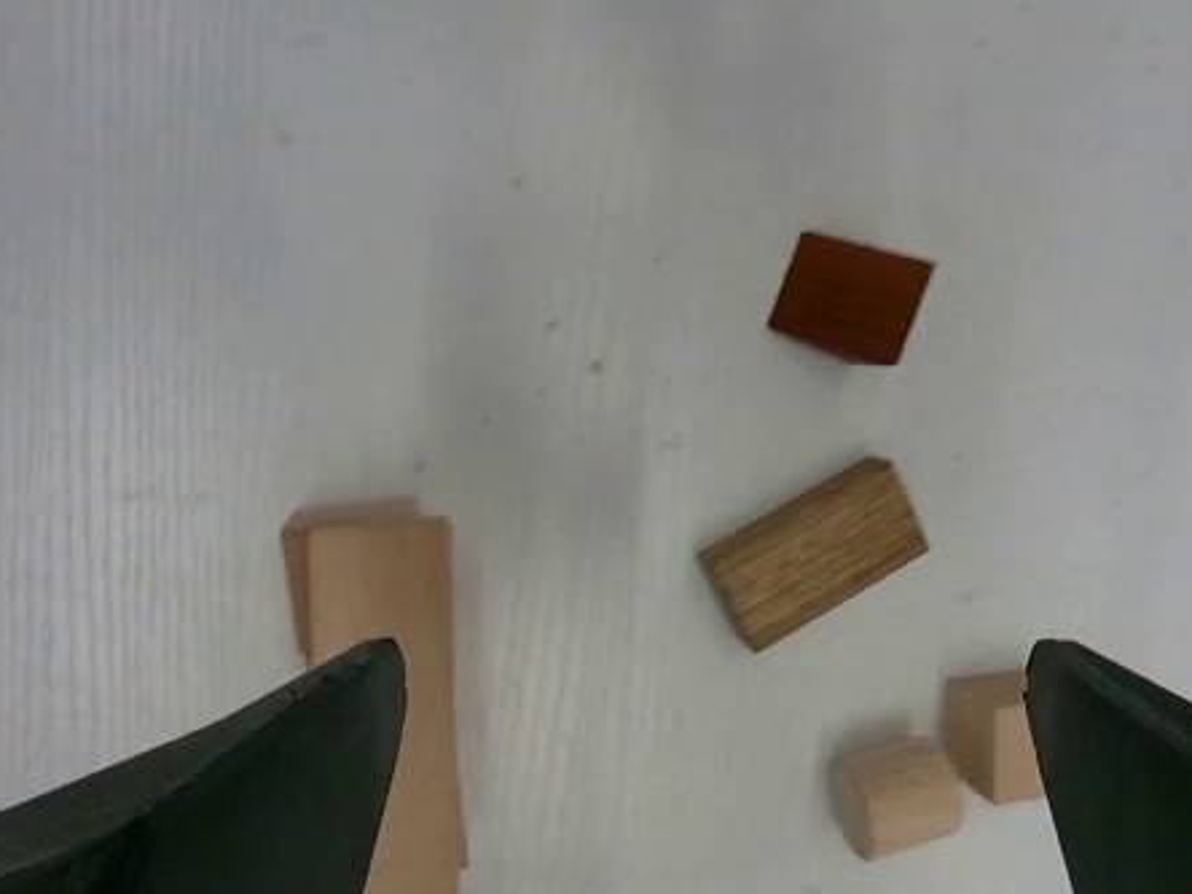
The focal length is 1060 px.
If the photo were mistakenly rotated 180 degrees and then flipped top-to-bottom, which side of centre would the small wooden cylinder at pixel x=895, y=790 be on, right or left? left
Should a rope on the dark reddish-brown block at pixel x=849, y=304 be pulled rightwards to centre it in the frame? no
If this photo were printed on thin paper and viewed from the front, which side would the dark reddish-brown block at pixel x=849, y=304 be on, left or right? right
